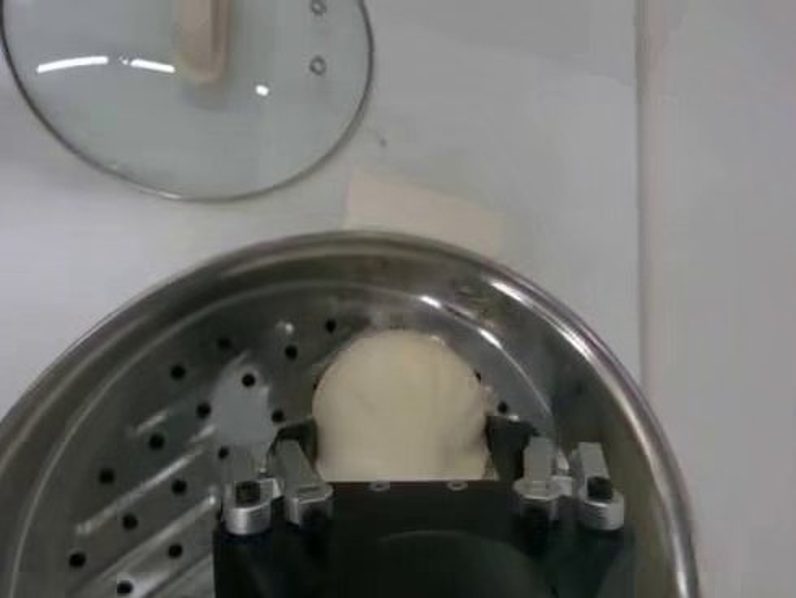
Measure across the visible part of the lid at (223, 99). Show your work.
Real span ≈ 26.2 cm
Edge pixels: (26, 99), (364, 99)
Apparent span = 364 − 26 = 338 px
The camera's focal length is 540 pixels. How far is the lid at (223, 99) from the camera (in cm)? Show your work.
Distance from the camera = focal length × real span / apparent span = 540 × 26.2 / 338 = 41.9 cm
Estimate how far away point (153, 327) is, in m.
0.239
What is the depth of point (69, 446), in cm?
23.7
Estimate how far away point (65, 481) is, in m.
0.235
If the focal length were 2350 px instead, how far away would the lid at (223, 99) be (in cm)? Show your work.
Distance from the camera = focal length × real span / apparent span = 2350 × 26.2 / 338 = 182.2 cm
